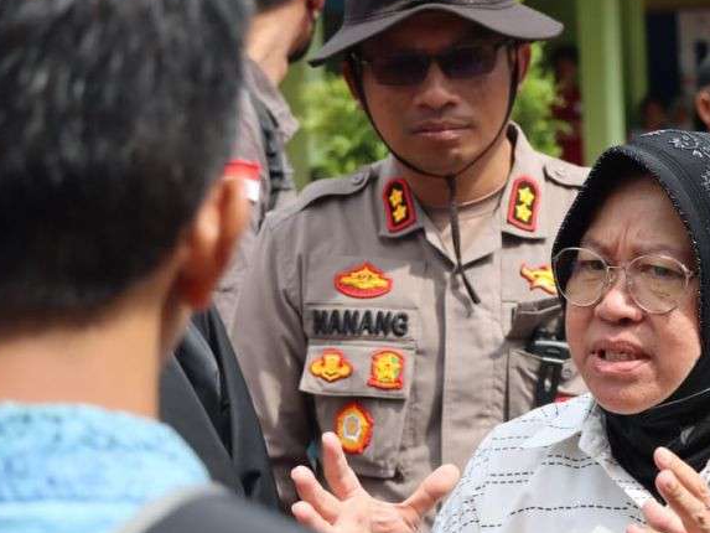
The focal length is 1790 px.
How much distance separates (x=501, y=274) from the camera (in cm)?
370

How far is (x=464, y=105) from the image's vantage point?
3740mm

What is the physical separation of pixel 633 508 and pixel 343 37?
59.3 inches

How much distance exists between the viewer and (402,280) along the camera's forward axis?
12.2 feet

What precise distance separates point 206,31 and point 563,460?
63.2 inches

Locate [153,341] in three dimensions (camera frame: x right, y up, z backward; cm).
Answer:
(-14, -5, -128)

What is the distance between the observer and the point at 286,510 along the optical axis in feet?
11.9

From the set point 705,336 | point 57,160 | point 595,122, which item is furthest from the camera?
point 595,122

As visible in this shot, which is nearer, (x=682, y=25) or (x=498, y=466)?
(x=498, y=466)

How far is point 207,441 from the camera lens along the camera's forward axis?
2687mm

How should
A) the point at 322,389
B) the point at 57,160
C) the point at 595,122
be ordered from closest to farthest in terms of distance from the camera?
the point at 57,160
the point at 322,389
the point at 595,122

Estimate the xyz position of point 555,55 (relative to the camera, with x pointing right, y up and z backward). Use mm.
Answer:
(1417, 1493, -12641)

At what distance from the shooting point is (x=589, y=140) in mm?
12122

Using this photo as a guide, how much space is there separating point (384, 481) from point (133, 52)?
2506 millimetres

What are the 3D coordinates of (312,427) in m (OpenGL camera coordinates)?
(-0.09, -0.34, -3.81)

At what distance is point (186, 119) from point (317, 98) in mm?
7369

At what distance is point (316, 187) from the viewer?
153 inches

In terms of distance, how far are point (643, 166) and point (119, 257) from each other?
161cm

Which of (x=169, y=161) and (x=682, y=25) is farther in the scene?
(x=682, y=25)

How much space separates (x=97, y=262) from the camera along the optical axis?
1.22 meters

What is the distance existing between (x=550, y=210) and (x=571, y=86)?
8.76 m

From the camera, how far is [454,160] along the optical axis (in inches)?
147

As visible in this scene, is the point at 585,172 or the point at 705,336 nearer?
the point at 705,336
